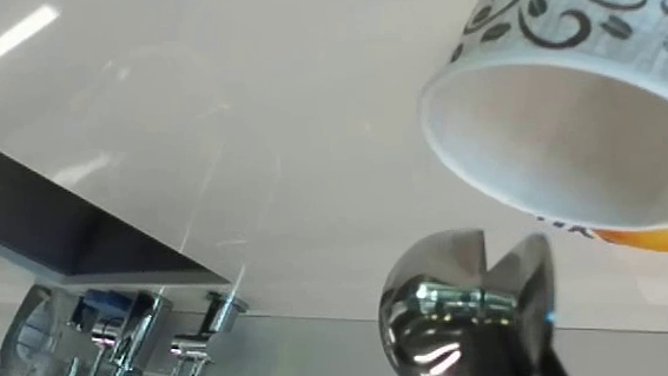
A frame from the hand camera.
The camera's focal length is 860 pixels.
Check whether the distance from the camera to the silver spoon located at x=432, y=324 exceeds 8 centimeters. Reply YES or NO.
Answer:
YES.
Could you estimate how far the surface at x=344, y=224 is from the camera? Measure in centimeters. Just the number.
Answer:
65.5
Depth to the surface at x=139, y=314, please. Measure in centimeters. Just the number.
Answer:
101.0
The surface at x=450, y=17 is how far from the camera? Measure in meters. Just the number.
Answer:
0.387
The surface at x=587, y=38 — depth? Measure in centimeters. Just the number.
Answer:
20.2
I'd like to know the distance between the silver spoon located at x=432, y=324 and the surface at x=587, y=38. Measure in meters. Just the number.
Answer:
0.076
